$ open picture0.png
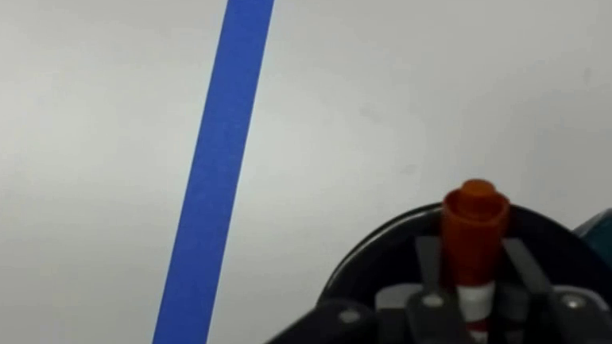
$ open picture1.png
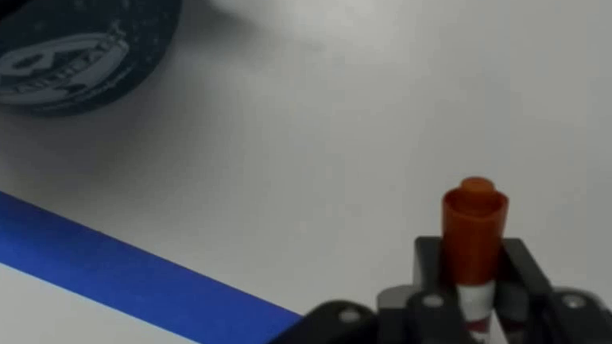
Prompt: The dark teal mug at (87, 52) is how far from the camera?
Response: 0.181 m

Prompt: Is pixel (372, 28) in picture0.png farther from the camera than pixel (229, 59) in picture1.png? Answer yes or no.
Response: yes

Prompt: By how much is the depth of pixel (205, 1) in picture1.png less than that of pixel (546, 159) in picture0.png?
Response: 0.037 m

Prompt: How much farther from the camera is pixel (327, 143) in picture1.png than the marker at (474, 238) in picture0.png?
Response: 0.078 m

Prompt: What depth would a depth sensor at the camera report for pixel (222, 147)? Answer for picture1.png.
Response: 0.226 m

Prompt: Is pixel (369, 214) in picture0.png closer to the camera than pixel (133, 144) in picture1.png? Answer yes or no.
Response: no

